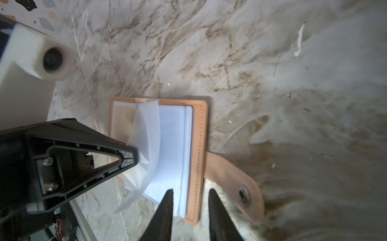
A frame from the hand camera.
[request] How much distance lies between point (259, 213) and the card holder at (198, 146), point to point?
[reply] Close to 6.1 centimeters.
[request] Estimate the real-world distance between the snap strap at (230, 177) and point (340, 27).
[reply] Close to 10.7 centimeters.
[request] Straight-line distance, point (322, 171) to point (226, 14)?
[reply] About 12.3 centimeters apart.
[request] For this image, determine the depth of point (161, 31).
[reply] Somewhere near 15.3 centimeters.
[request] The snap strap at (230, 177) closer than 22 centimeters to the lens?
[reply] yes
[request] Relative to the camera, is point (259, 213) nearer than point (195, 156)?
[reply] yes
